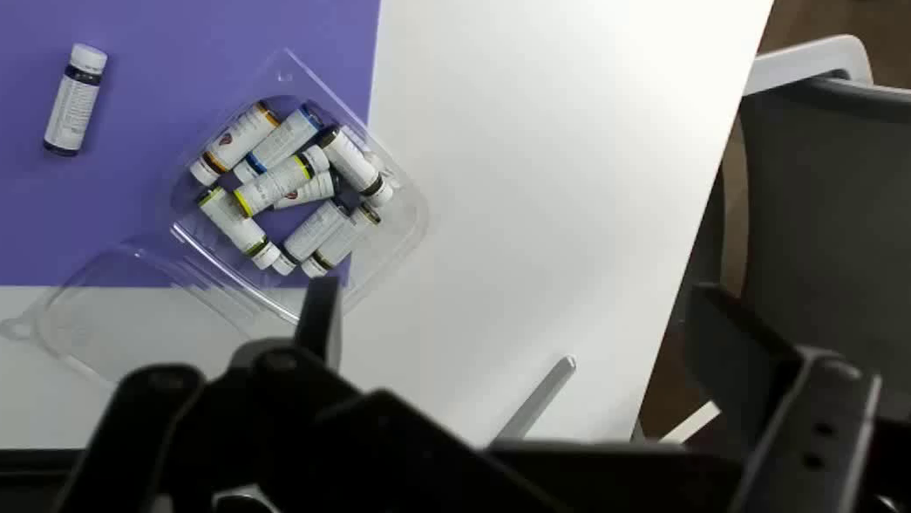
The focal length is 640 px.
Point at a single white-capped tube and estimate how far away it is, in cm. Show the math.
Location: (73, 108)
Opposite edges: (58, 153), (92, 47)
Size in pixels = √((92 − 58)² + (153 − 47)²) = 111 px
Real size ≈ 7.9 cm
Distance = focal length × real size ÷ size in pixels = 640 × 7.9 ÷ 111 = 45.5 cm
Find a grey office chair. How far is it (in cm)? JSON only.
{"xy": [837, 201], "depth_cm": 78.7}
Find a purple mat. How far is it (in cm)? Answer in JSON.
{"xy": [9, 211], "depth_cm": 48.9}
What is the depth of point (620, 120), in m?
0.60
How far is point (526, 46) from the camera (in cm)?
54.5
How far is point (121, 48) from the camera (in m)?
0.46
